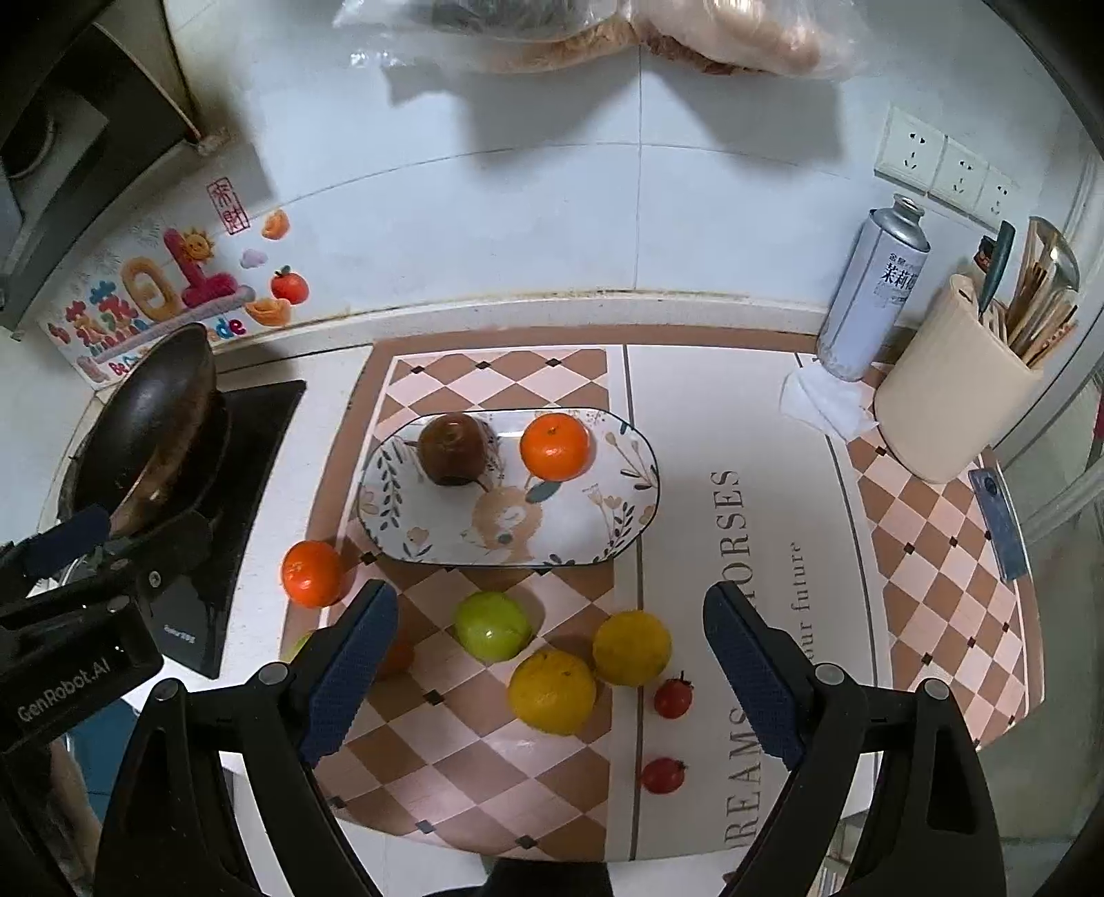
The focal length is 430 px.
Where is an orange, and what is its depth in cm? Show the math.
Pixel: (553, 446)
Endpoints: (519, 447), (589, 447)
Size in the image = 589 - 519 = 70 px
Real size: about 6.0 cm
Distance = focal length * real size / size in the image = 430 * 6.0 / 70 = 36.9 cm
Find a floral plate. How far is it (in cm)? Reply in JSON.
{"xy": [511, 518], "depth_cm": 37.6}
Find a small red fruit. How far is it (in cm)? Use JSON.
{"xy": [664, 773], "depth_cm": 24.2}
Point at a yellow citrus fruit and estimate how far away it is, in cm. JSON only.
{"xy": [553, 689], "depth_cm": 25.5}
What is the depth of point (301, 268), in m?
0.430
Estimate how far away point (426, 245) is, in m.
0.420
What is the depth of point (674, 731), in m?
0.276
